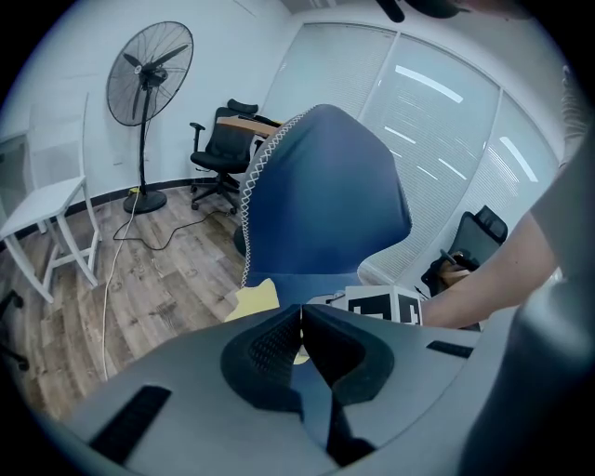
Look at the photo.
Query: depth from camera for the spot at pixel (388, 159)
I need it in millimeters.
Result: Estimated at 301 mm.
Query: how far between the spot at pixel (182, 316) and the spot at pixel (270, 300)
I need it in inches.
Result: About 21.2 in, straight-line.
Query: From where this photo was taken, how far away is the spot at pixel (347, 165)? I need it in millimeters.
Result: Depth: 250 mm.
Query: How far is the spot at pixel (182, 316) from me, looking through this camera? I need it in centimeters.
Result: 45.3 cm or so.
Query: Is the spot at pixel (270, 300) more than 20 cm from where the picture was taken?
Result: yep
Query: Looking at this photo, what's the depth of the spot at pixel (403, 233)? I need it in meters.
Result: About 0.360 m.
